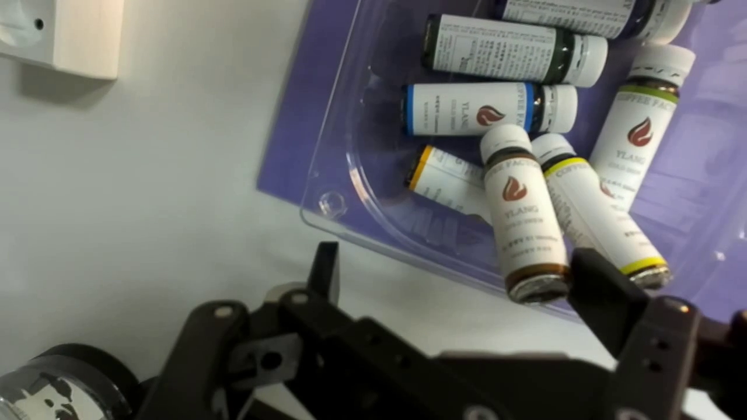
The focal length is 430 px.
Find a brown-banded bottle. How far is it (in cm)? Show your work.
Location: (525, 216)
Edges: (491, 220), (553, 207)
Apparent size = sqrt((553 - 491)^2 + (220 - 207)^2) = 63 px
Physical size: about 2.4 cm
Depth = focal length * physical size / apparent size = 430 * 2.4 / 63 = 16.4 cm
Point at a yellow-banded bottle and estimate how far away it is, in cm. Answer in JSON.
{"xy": [618, 234], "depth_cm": 16.1}
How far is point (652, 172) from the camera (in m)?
0.205
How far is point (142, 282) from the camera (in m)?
0.267
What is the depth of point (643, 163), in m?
0.188
